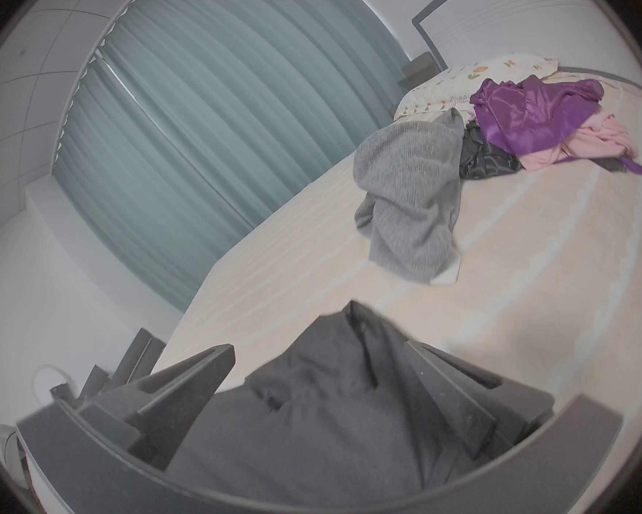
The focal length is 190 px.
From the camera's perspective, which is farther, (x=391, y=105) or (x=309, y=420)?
(x=391, y=105)

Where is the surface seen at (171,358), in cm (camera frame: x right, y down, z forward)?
(-54.7, 37.9, 52.3)

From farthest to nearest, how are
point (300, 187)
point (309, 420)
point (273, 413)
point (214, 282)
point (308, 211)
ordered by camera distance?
point (300, 187), point (214, 282), point (308, 211), point (273, 413), point (309, 420)

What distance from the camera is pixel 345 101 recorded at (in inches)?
39.98

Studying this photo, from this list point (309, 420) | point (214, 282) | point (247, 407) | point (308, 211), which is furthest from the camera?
point (214, 282)

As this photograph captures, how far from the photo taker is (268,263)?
1.715 feet

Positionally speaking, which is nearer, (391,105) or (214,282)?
(214,282)

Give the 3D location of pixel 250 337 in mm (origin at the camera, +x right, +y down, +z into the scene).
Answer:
(-127, 146, 316)

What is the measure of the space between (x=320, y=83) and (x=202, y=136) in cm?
89.6

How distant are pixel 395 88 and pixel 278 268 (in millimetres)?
1506

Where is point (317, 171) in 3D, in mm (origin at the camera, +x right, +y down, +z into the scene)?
(-24, -603, 1261)

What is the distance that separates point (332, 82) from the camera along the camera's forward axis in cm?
93.9

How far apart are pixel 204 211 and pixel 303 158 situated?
0.902 meters

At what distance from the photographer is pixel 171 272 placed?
1.680 meters

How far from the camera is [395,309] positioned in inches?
7.23

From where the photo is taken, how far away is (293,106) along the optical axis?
3.327 feet

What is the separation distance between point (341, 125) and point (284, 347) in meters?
1.338

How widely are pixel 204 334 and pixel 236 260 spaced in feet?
1.466

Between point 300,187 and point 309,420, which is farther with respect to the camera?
point 300,187

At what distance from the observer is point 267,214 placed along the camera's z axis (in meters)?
1.406

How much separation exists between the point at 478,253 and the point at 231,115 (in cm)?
148.0

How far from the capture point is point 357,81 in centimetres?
95.8

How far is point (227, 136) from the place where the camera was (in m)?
1.077
